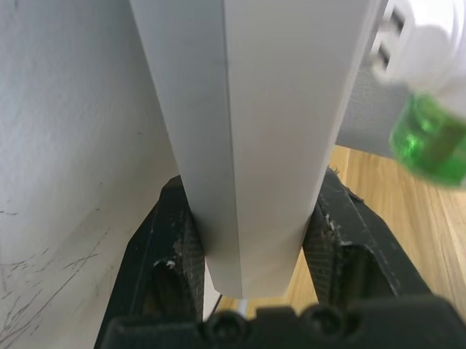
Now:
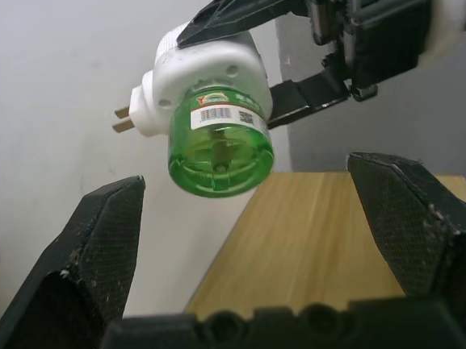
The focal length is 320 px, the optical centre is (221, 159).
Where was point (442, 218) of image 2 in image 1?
on the gripper
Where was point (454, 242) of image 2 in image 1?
on the gripper
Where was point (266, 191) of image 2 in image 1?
hidden
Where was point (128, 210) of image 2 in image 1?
on the gripper
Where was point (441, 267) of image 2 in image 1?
on the gripper
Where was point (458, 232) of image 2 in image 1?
on the gripper
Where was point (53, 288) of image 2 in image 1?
on the gripper
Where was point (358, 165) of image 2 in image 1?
on the gripper
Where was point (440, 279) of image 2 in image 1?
on the gripper
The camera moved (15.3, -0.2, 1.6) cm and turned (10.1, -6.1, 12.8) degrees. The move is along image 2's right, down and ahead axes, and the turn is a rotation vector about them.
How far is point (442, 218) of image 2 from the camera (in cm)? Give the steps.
Match in image 1: it moves with the camera, so can't triangulate
Depth by eye ~ 6.4 cm
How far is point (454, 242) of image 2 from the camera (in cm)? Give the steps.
Match in image 1: it moves with the camera, so can't triangulate
Depth by eye ~ 6.0 cm
